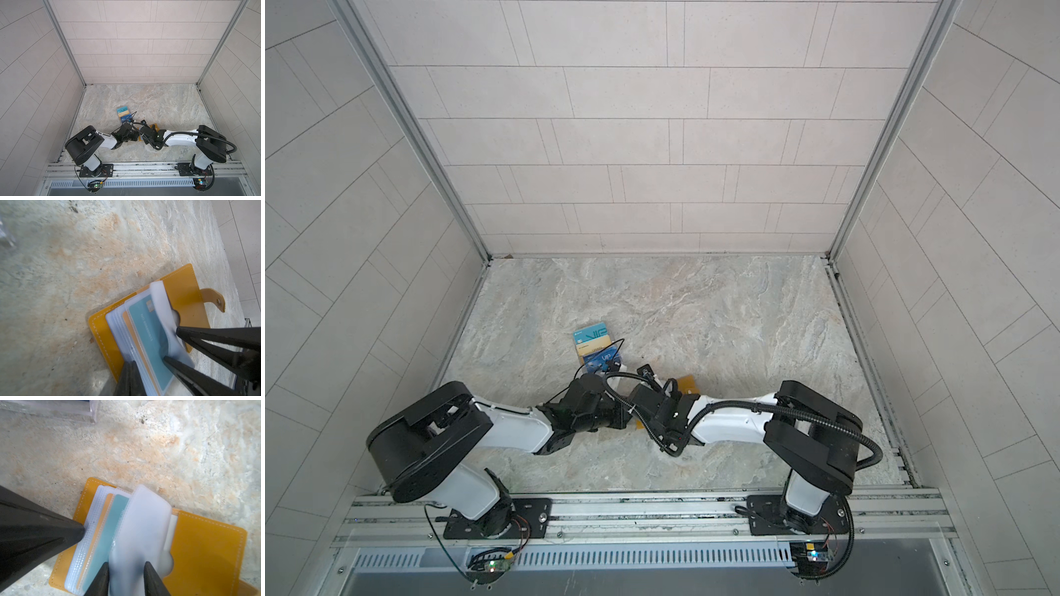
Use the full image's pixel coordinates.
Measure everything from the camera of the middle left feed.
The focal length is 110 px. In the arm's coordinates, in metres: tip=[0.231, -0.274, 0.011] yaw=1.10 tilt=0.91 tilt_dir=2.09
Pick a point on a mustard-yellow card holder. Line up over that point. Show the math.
Mustard-yellow card holder: at (190, 305)
Spot straight below the gripper: (122, 365)
Offset right in the image ≈ 0.095 m
Offset up in the image ≈ 0.062 m
Image right, in the arm's axes = (cos(yaw), sin(yaw)) = (cos(1.10), sin(1.10)) = (0.454, 0.891)
Image up, in the arm's axes = (-sin(yaw), cos(yaw)) = (-0.891, 0.454)
Move = offset right * image right + offset up * image up = 0.095 * (0.454, 0.891) + 0.062 * (-0.891, 0.454) = (-0.012, 0.113) m
Goal = tip + move = (0.231, -0.274) + (-0.012, 0.113) = (0.219, -0.161) m
Length of the move = sqrt((-0.012)^2 + 0.113^2) = 0.114 m
Lined up before the move (within 0.02 m)? 0.114 >= 0.02, so no
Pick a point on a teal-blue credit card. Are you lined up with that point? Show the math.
Teal-blue credit card: at (146, 325)
Spot straight below the gripper: (122, 365)
Offset right in the image ≈ 0.017 m
Offset up in the image ≈ 0.033 m
Image right, in the arm's axes = (cos(yaw), sin(yaw)) = (cos(1.10), sin(1.10)) = (0.454, 0.891)
Image up, in the arm's axes = (-sin(yaw), cos(yaw)) = (-0.891, 0.454)
Move = offset right * image right + offset up * image up = 0.017 * (0.454, 0.891) + 0.033 * (-0.891, 0.454) = (-0.022, 0.030) m
Goal = tip + move = (0.231, -0.274) + (-0.022, 0.030) = (0.209, -0.244) m
Length of the move = sqrt((-0.022)^2 + 0.030^2) = 0.037 m
Lined up (within 0.02 m)? 0.037 >= 0.02, so no
